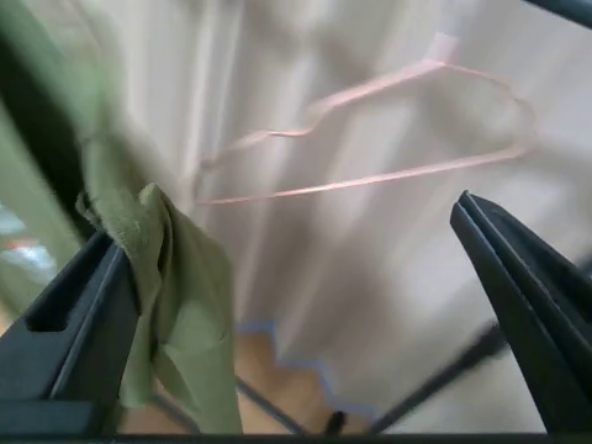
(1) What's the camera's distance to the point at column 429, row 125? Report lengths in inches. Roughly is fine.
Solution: Depth: 24 inches.
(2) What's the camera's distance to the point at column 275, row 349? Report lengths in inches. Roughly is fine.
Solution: Depth: 46 inches.
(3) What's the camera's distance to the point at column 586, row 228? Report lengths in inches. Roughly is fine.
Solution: Depth: 23 inches.
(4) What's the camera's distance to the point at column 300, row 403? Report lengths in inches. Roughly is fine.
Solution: Depth: 43 inches.
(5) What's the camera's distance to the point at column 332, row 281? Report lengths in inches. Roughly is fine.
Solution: Depth: 36 inches.
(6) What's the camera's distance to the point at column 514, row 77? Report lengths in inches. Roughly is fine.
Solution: Depth: 20 inches.
